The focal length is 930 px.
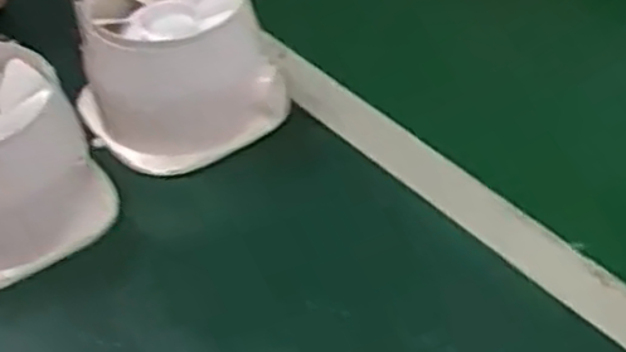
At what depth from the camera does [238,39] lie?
661mm

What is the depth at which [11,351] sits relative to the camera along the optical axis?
1.985ft

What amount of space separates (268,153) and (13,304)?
212mm

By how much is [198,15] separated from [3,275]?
23.9cm

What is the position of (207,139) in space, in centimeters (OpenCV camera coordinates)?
(-7.9, -2.7, 70.1)

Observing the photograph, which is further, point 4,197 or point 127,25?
point 127,25

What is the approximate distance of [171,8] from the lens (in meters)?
0.718

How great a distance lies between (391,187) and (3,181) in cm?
27.5

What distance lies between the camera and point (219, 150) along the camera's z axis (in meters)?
0.699

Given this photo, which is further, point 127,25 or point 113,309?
point 127,25

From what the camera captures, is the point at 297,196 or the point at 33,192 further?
the point at 297,196

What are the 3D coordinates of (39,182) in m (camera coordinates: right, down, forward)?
(-0.169, 0.004, 0.579)

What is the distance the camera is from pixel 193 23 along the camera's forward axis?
27.58 inches

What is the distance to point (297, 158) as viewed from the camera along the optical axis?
2.327 ft

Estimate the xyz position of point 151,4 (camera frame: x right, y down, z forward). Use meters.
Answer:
(-0.124, -0.132, 0.720)

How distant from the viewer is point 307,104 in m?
0.744

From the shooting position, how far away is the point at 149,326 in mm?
611

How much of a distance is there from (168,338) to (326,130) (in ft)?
0.706

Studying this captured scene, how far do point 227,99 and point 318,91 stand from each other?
3.57 inches

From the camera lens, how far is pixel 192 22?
27.68 inches
